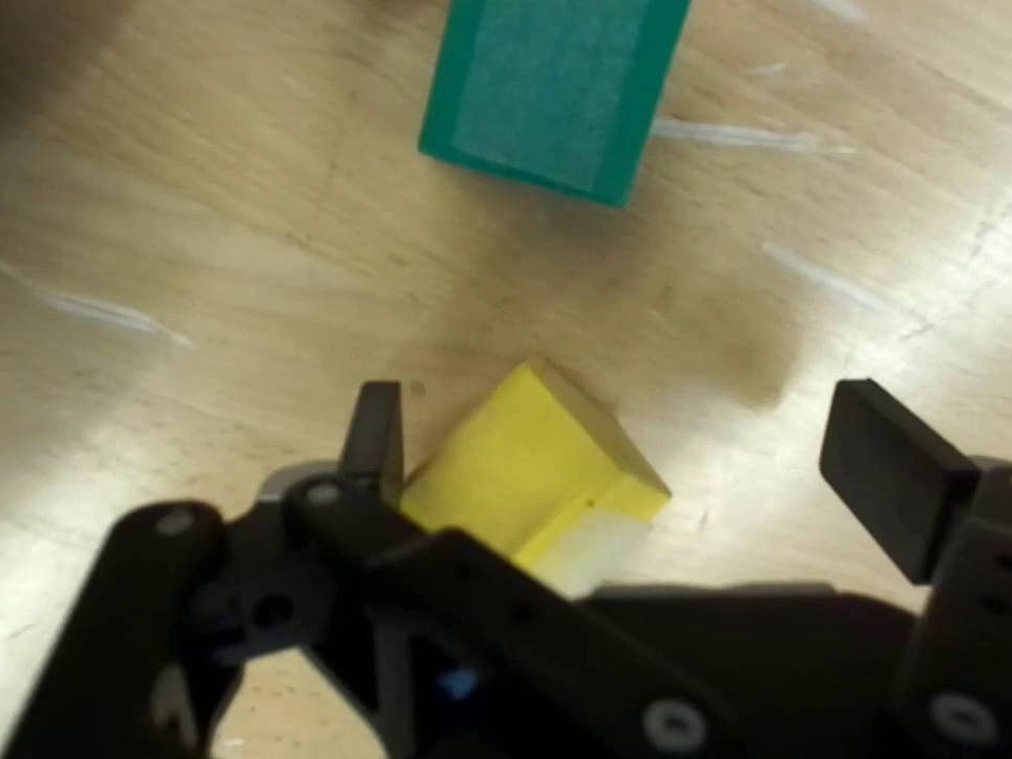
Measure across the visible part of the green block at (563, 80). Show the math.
Physical size ≈ 3.7 cm
Edge pixels: (441, 50), (656, 104)
Size in pixels = √((656 − 441)² + (104 − 50)²) = 222 px
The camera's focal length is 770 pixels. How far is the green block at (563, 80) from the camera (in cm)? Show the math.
Depth = focal length × physical size ÷ size in pixels = 770 × 3.7 ÷ 222 = 12.8 cm
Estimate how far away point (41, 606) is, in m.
0.188
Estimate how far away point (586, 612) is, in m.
0.079
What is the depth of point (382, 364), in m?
0.171
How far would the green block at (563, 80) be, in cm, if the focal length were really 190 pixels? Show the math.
Depth = focal length × physical size ÷ size in pixels = 190 × 3.7 ÷ 222 = 3.2 cm
